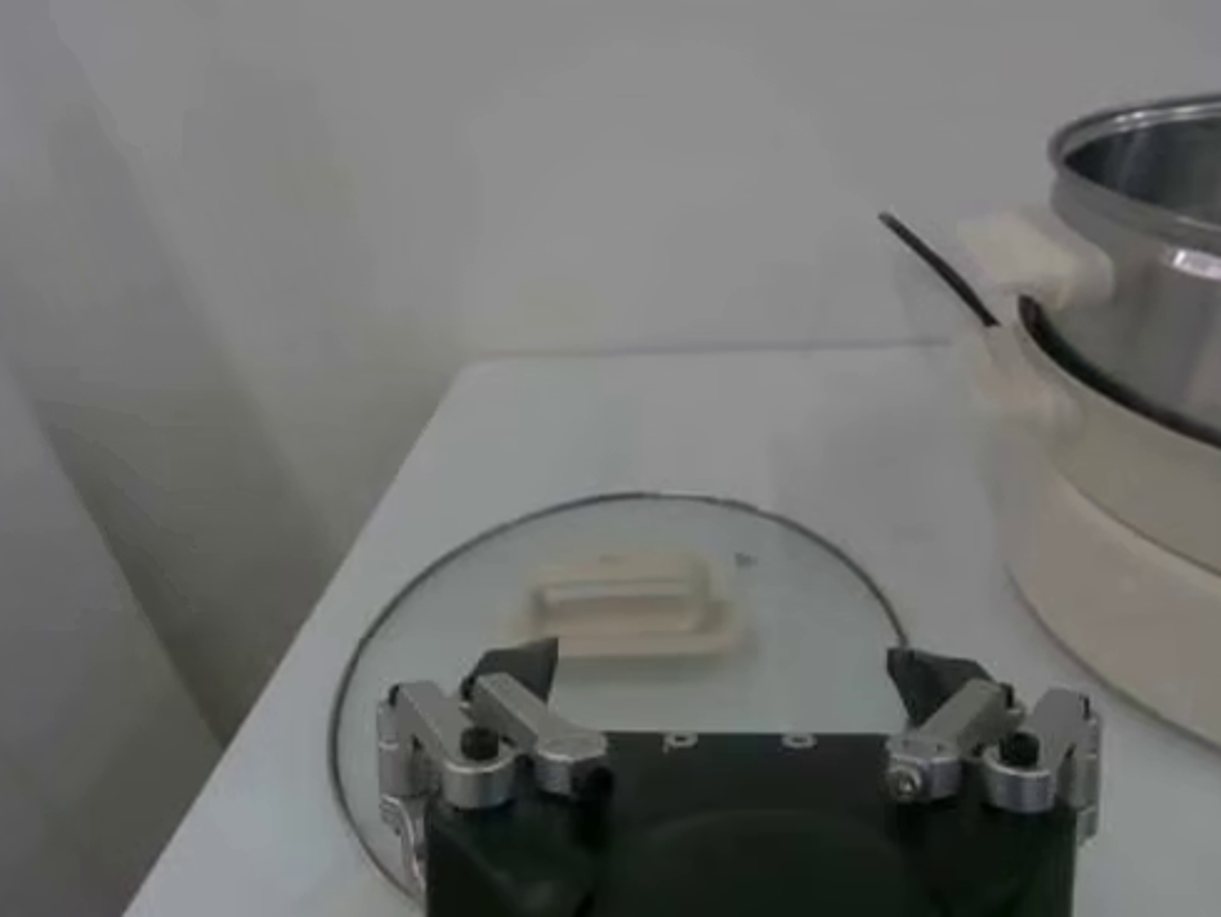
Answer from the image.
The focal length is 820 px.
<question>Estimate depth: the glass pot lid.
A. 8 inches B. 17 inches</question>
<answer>B. 17 inches</answer>
